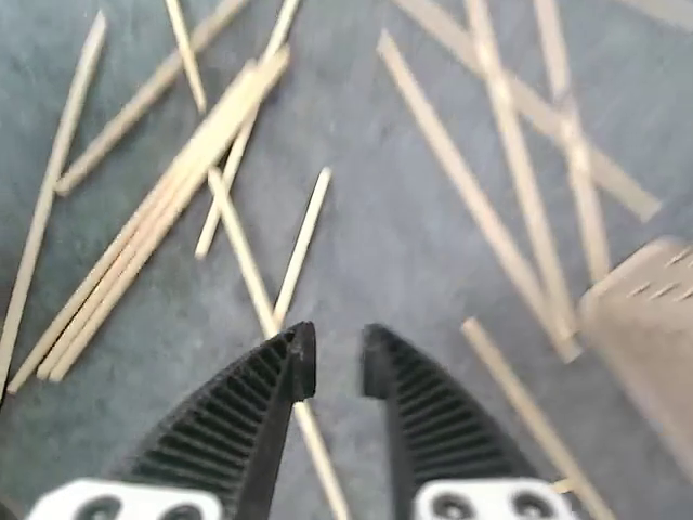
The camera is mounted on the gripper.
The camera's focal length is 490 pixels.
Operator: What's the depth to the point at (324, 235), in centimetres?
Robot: About 24.7 centimeters.
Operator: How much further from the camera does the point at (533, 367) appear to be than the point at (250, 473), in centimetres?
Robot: About 17.1 centimeters.
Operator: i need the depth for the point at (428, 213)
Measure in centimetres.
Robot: About 25.3 centimeters.
